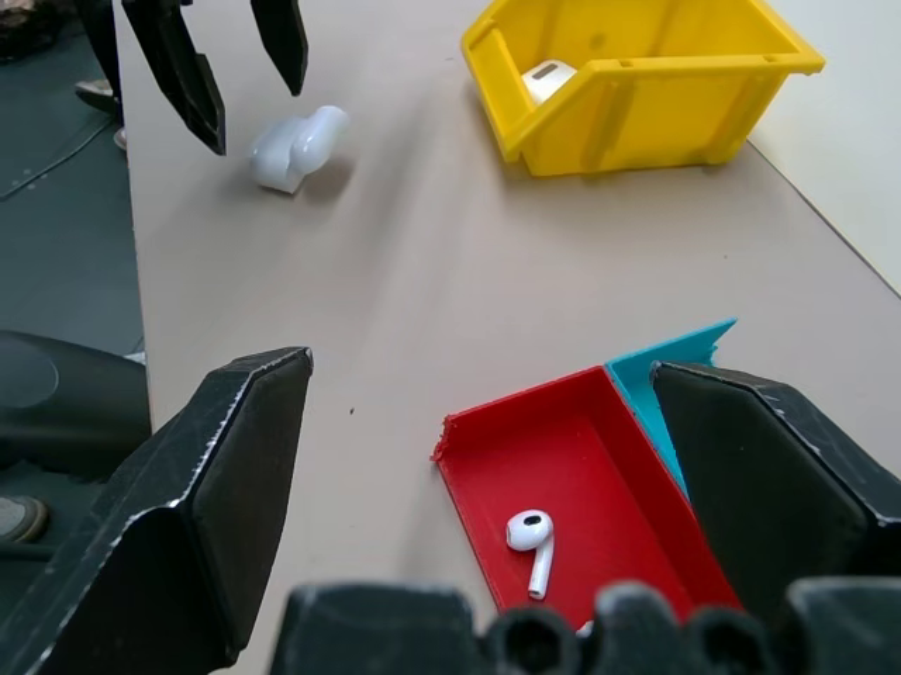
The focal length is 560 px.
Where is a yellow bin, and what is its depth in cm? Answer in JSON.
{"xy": [677, 78], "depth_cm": 29.3}
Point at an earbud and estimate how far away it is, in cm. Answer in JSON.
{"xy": [530, 528], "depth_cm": 21.7}
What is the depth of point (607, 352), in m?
0.280
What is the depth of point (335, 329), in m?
0.276
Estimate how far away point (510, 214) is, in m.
0.330
